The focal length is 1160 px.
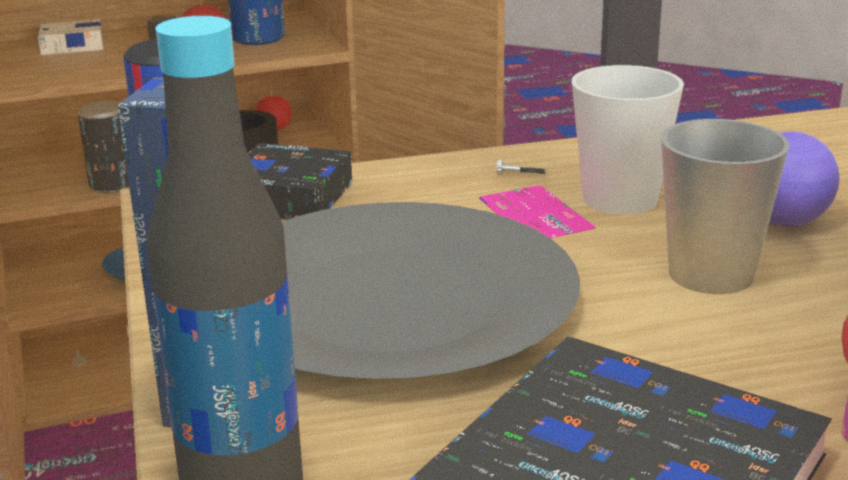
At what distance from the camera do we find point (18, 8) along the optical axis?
1784mm

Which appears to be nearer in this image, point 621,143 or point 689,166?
point 689,166

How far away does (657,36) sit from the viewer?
2324mm

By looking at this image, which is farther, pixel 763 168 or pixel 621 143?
pixel 621 143

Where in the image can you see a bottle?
(219, 275)

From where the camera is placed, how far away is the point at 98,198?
5.505 ft

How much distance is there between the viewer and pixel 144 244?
56.9 centimetres

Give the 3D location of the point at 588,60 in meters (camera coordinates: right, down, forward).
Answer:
(0.490, -0.534, 3.454)

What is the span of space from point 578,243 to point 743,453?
0.280 metres

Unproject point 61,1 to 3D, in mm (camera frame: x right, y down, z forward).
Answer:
(-563, -370, 1801)

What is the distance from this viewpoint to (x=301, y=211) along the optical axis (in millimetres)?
845

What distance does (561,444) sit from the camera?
560 millimetres

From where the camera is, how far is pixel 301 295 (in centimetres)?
73.9

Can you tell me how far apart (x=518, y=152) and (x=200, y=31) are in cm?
52.9

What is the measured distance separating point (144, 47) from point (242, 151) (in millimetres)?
331

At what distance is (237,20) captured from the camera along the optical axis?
1.736 m

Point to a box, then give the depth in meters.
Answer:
[302, 177], 0.853 meters

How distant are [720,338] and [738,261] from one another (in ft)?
0.202

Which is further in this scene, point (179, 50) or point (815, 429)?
point (815, 429)
